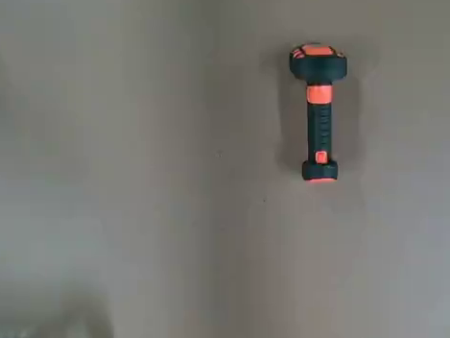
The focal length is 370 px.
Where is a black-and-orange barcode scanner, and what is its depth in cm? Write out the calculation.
Location: (319, 64)
Edges: (318, 43), (318, 181)
Size in the image = 181 − 43 = 138 px
Physical size ≈ 17.8 cm
Distance = focal length × physical size / size in the image = 370 × 17.8 / 138 = 47.7 cm
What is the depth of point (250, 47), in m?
0.527
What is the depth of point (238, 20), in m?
0.520
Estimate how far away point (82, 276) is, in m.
0.591
